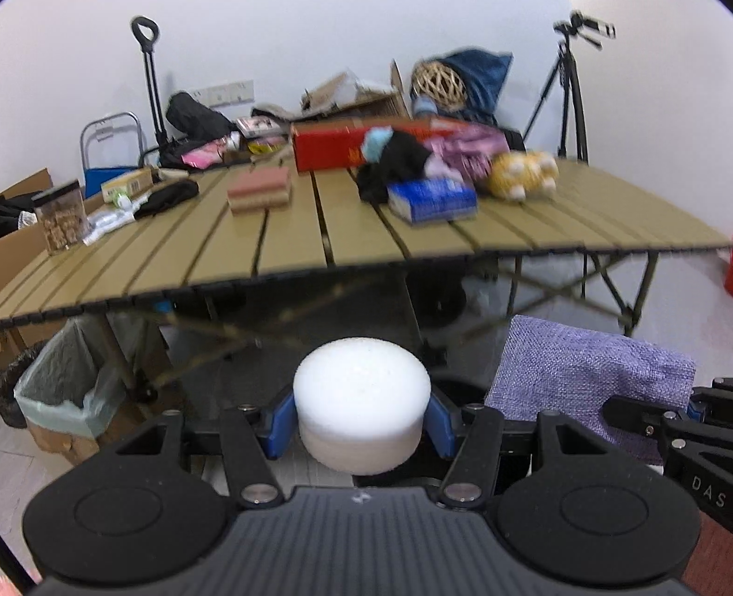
<question>Depth to the point at column 599, row 197, please. Answer in centimetres. Digits only.</question>
<answer>45.1</answer>
<question>Which object, the point at column 386, row 424 or the point at column 411, row 282, has more distance to the camera?</question>
<answer>point at column 411, row 282</answer>
<question>Now find how far the point at column 377, row 8 is from the point at column 242, row 287. Answer in centimetres. Digits only.</question>
<answer>128.5</answer>
<question>Depth to the point at column 364, row 62, please. Answer in centimetres. Digits only.</question>
<answer>107.1</answer>
<question>depth of the point at column 377, row 8
Answer in centimetres. Digits only.</question>
<answer>95.6</answer>
<question>From this vantage point, how far off is the point at column 582, row 122 in centimetres? Digits only.</question>
<answer>93.4</answer>
